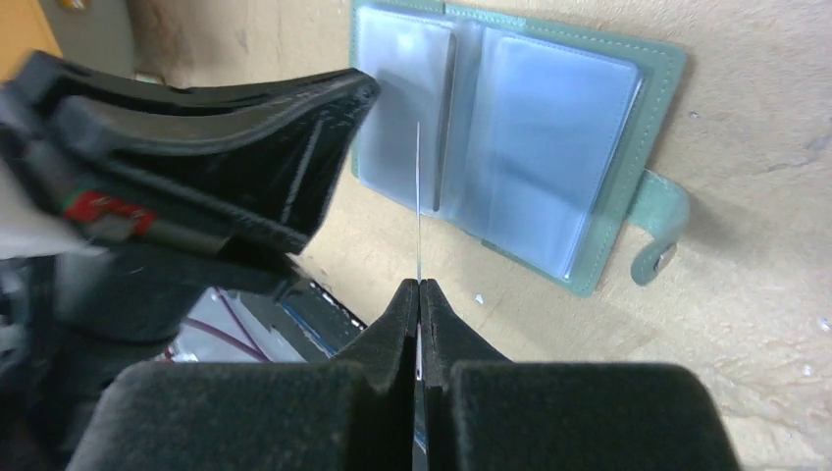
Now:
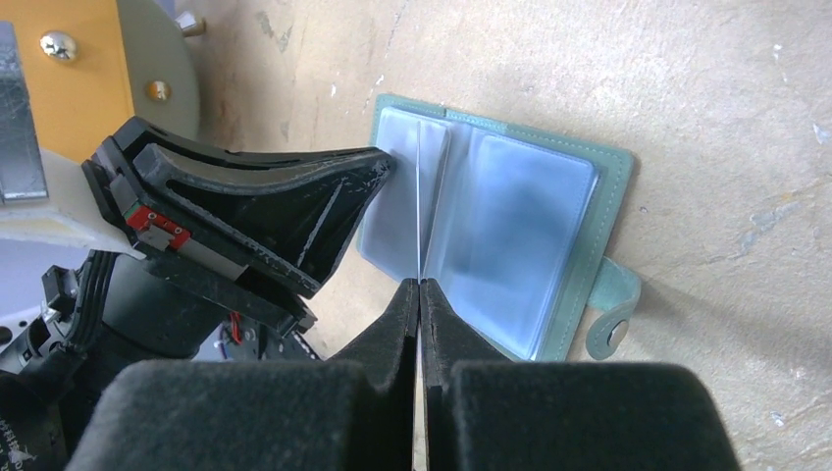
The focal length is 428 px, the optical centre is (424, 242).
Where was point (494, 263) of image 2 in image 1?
[516, 183]
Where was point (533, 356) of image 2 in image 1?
[567, 274]
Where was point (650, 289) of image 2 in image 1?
[695, 203]
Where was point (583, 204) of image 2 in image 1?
[624, 114]
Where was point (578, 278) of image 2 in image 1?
[616, 194]
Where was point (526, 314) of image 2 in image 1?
[555, 235]
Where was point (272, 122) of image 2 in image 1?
[224, 30]
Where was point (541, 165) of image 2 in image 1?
[573, 69]
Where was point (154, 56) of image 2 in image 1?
out of view
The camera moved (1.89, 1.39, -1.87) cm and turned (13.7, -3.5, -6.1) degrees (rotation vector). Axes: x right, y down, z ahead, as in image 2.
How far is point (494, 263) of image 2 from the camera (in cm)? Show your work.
Match in image 1: (516, 183)
Lens distortion: small
With the camera's turn undone = (516, 183) rotated by (-13.7, 3.5, 6.1) degrees = (544, 297)
Parallax in x = 544 − 494 = 50 px
Pixels from centre = 544 − 424 = 120 px
Depth = (focal length × move right − pixels from centre × move ahead) / parallax = (428 × 1.89 − 120 × (-1.87)) / 50 = (808.92 − (-224.4)) / 50 = 1033.32 / 50 = 20.7 cm
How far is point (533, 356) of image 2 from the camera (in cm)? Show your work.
Match in image 1: (567, 274)
Lens distortion: small
With the camera's turn undone = (567, 274) rotated by (-13.7, 3.5, 6.1) degrees = (595, 401)
Parallax in x = 595 − 533 = 62 px
Pixels from centre = 595 − 424 = 171 px
Depth = (focal length × move right − pixels from centre × move ahead) / parallax = (428 × 1.89 − 171 × (-1.87)) / 62 = (808.92 − (-319.77)) / 62 = 1128.69 / 62 = 18.2 cm
